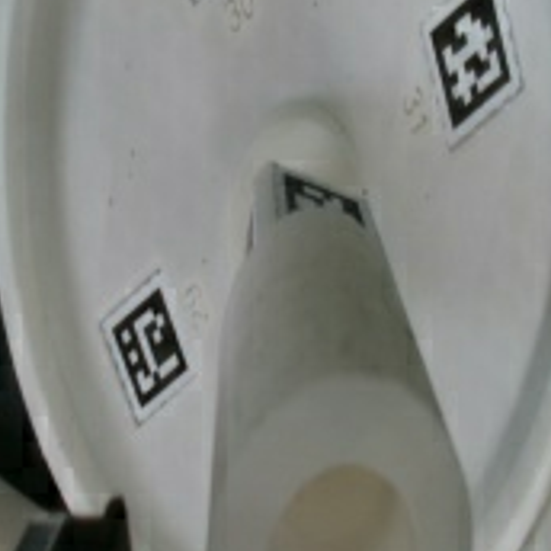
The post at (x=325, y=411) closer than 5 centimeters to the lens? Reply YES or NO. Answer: NO
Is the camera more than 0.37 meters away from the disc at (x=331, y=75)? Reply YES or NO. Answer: NO
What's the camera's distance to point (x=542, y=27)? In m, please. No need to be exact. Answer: 0.15 meters
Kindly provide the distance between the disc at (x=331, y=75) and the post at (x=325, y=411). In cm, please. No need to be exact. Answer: 10 centimeters
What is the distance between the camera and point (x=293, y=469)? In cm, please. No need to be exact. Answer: 7 centimeters
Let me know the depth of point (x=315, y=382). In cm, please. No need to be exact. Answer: 7 centimeters
